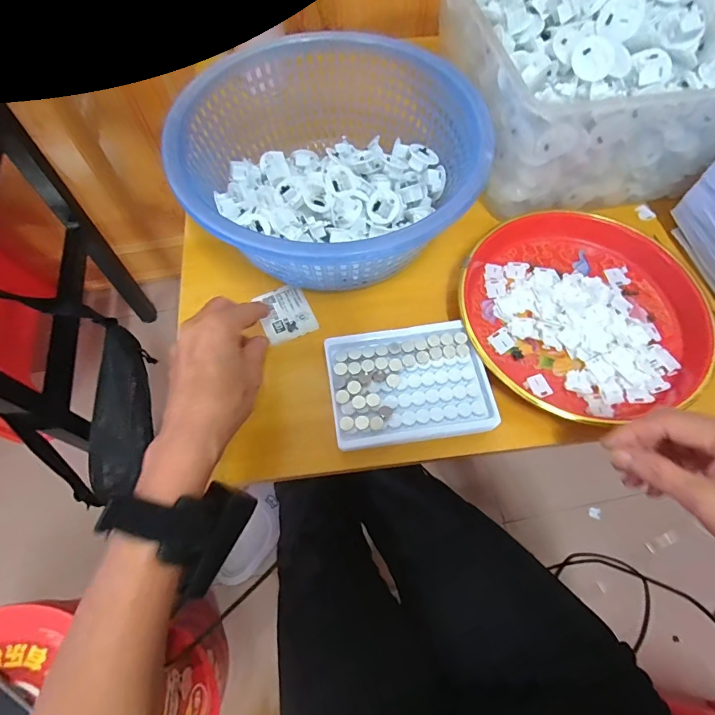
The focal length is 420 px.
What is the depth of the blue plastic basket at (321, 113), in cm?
40.5
